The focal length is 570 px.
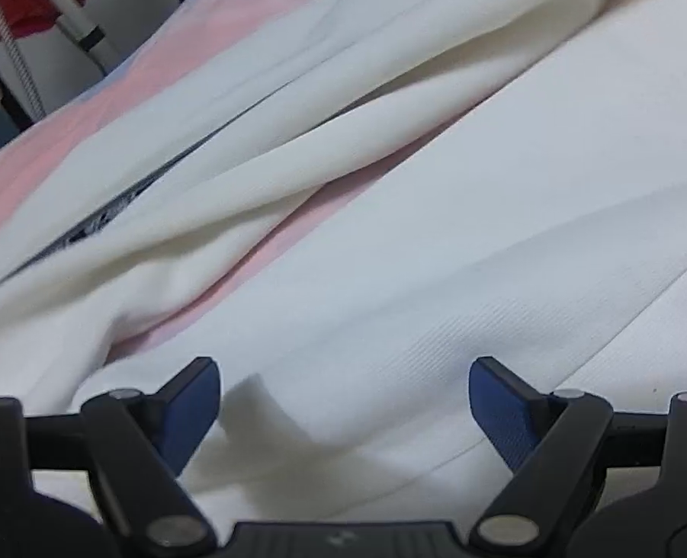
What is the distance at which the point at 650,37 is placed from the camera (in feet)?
0.748

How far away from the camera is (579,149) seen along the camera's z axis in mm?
215

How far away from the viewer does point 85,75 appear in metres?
1.488

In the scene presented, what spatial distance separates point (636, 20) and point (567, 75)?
5.6 centimetres

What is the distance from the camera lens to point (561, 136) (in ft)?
0.726

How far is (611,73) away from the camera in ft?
0.746

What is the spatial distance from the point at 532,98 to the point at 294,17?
21.6 cm

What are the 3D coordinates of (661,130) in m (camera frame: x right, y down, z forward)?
(0.131, -0.059, 0.201)

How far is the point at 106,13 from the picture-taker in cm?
143.1

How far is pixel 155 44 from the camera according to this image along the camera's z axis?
1.583 feet

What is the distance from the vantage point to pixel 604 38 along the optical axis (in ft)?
0.784

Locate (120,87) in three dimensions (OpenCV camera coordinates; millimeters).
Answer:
(-211, -177, 481)

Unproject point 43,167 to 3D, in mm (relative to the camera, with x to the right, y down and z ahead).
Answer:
(-282, -100, 470)

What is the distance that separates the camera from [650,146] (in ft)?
0.657
